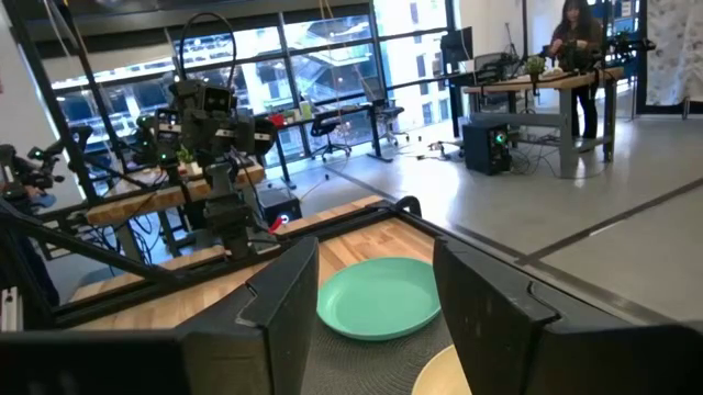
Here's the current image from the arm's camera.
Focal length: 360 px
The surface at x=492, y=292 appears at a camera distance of 8 centimeters.
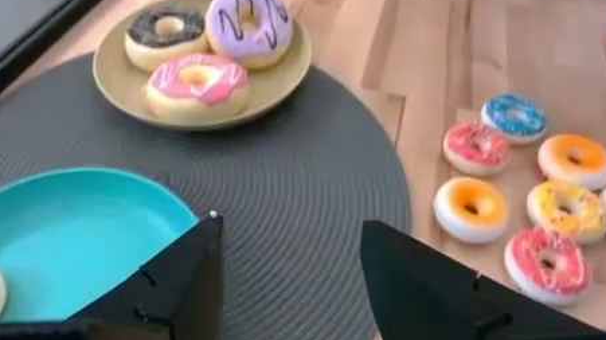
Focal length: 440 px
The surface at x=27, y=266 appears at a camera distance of 27 centimeters.
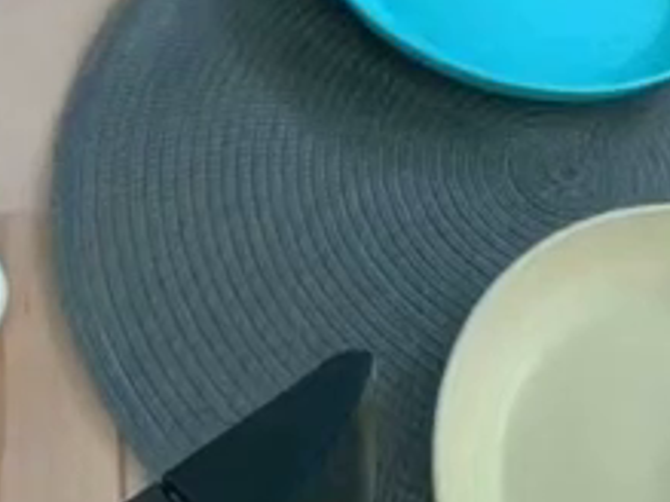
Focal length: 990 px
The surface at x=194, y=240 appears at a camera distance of 35 centimeters.
